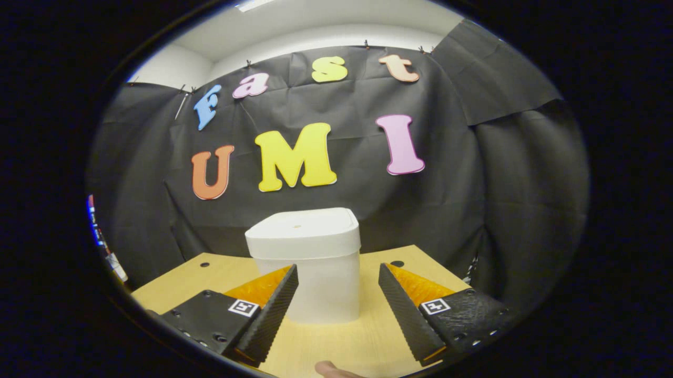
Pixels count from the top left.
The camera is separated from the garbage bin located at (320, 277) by 25 centimeters.
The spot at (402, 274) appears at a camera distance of 12 centimeters.
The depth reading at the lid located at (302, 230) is 26 centimeters.
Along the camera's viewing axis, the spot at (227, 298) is 6 centimeters out.
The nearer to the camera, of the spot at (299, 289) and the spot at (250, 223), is the spot at (299, 289).
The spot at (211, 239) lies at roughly 69 centimeters from the camera.
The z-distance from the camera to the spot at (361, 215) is 68 centimeters.
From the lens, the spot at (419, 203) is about 67 centimeters away.
